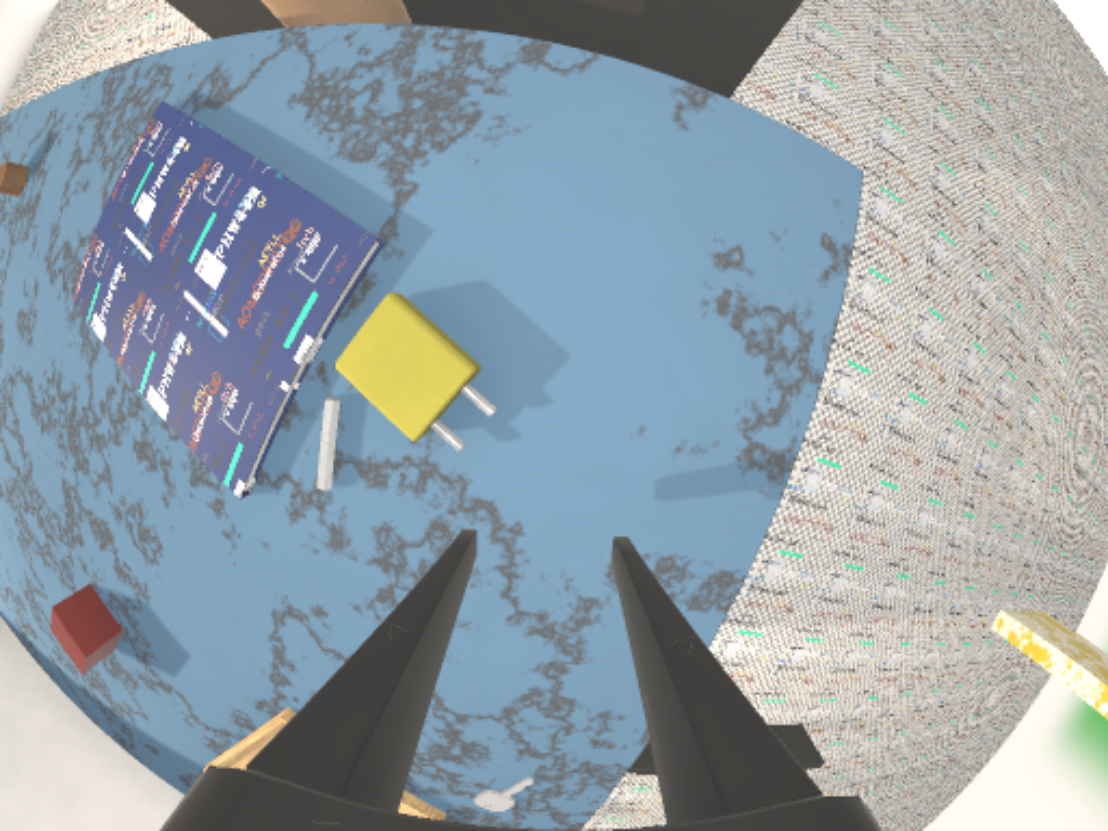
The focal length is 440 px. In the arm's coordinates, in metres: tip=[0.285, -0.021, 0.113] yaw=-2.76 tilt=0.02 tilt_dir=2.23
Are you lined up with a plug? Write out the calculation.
Plug: pixel (410, 368)
Spot straight below the gripper: (546, 512)
Offset right in the picture ≈ -0.054 m
Offset up in the picture ≈ 0.059 m
Picture right, in the arm's axes = (cos(yaw), sin(yaw)) = (cos(-2.76), sin(-2.76)) = (-0.928, -0.372)
Picture up, in the arm's axes = (-sin(yaw), cos(yaw)) = (0.372, -0.928)
Move = offset right × picture right + offset up × picture up = -0.054 × (-0.928, -0.372) + 0.059 × (0.372, -0.928) = (0.072, -0.035) m
New position = tip + move = (0.285, -0.021) + (0.072, -0.035) = (0.357, -0.056) m
Distance to move = √(0.072² + (-0.035)²) = 0.080 m
Lined up (within 0.02 m)? 0.080 ≥ 0.02, so no
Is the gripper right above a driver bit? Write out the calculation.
Driver bit: pixel (327, 442)
Spot straight below the gripper: (546, 512)
Offset right in the picture ≈ -0.096 m
Offset up in the picture ≈ 0.027 m
Picture right, in the arm's axes = (cos(yaw), sin(yaw)) = (cos(-2.76), sin(-2.76)) = (-0.928, -0.372)
Picture up, in the arm's axes = (-sin(yaw), cos(yaw)) = (0.372, -0.928)
Move = offset right × picture right + offset up × picture up = -0.096 × (-0.928, -0.372) + 0.027 × (0.372, -0.928) = (0.099, 0.011) m
New position = tip + move = (0.285, -0.021) + (0.099, 0.011) = (0.384, -0.010) m
Distance to move = √(0.099² + 0.011²) = 0.100 m
Lined up (within 0.02 m)? 0.100 ≥ 0.02, so no
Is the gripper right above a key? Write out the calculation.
Key: pixel (500, 799)
Spot straight below the gripper: (546, 512)
Offset right in the picture ≈ -0.023 m
Offset up in the picture ≈ -0.223 m
Picture right, in the arm's axes = (cos(yaw), sin(yaw)) = (cos(-2.76), sin(-2.76)) = (-0.928, -0.372)
Picture up, in the arm's axes = (-sin(yaw), cos(yaw)) = (0.372, -0.928)
Move = offset right × picture right + offset up × picture up = -0.023 × (-0.928, -0.372) + (-0.223) × (0.372, -0.928) = (-0.062, 0.216) m
New position = tip + move = (0.285, -0.021) + (-0.062, 0.216) = (0.223, 0.195) m
Distance to move = √((-0.062)² + 0.216²) = 0.225 m
Lined up (within 0.02 m)? 0.225 ≥ 0.02, so no
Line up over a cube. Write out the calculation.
Cube: pixel (104, 617)
Spot straight below the gripper: (546, 512)
Offset right in the picture ≈ -0.359 m
Offset up in the picture ≈ -0.141 m
Picture right, in the arm's axes = (cos(yaw), sin(yaw)) = (cos(-2.76), sin(-2.76)) = (-0.928, -0.372)
Picture up, in the arm's axes = (-sin(yaw), cos(yaw)) = (0.372, -0.928)
Move = offset right × picture right + offset up × picture up = -0.359 × (-0.928, -0.372) + (-0.141) × (0.372, -0.928) = (0.281, 0.264) m
New position = tip + move = (0.285, -0.021) + (0.281, 0.264) = (0.566, 0.243) m
Distance to move = √(0.281² + 0.264²) = 0.386 m
Lined up already (within 0.02 m)? 0.386 ≥ 0.02, so no
